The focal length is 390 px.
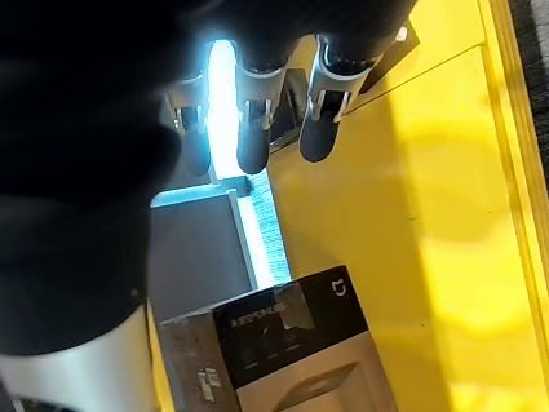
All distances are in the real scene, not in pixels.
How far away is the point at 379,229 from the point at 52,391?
0.55 metres

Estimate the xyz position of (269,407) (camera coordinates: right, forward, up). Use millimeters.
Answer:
(-7, 532, -279)

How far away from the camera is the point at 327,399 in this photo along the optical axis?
57.8 cm

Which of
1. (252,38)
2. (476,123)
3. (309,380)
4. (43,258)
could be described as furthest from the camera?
(309,380)

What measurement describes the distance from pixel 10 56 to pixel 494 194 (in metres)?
0.49

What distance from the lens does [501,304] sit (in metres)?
0.47

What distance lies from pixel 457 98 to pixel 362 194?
0.583ft

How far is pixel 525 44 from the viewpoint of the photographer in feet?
1.94

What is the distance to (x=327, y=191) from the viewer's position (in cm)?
65.5

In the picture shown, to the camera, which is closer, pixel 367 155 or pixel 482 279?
pixel 482 279

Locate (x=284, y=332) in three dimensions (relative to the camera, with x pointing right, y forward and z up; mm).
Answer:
(15, 579, -188)

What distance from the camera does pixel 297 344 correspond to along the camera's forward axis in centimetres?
58.2

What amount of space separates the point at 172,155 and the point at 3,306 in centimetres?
3.8

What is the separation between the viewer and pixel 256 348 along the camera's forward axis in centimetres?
55.1

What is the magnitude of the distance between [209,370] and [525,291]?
0.40 m

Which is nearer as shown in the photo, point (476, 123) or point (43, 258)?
point (43, 258)

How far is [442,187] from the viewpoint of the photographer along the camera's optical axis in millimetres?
499

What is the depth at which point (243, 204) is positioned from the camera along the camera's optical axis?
1.09 m

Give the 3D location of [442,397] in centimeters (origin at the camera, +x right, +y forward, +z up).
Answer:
(22.6, 55.2, -26.1)

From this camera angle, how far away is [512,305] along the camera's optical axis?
0.46 metres

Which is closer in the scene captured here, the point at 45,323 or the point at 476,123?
the point at 45,323

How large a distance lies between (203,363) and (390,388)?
29.6 cm

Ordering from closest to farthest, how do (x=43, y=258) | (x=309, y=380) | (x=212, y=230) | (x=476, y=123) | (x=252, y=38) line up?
(x=43, y=258), (x=252, y=38), (x=476, y=123), (x=309, y=380), (x=212, y=230)
